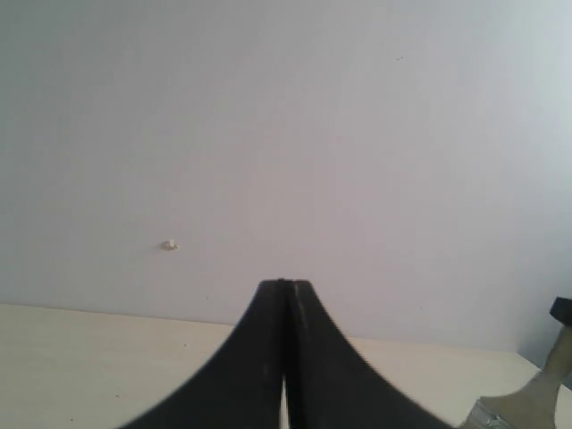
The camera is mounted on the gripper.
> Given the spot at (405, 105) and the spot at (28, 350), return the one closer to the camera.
The spot at (28, 350)
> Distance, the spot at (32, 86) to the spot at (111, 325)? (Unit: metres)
0.35 m
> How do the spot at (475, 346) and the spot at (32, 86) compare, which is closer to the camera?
The spot at (32, 86)
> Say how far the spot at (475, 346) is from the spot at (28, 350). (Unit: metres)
0.85 m
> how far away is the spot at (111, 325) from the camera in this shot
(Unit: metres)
0.66 m
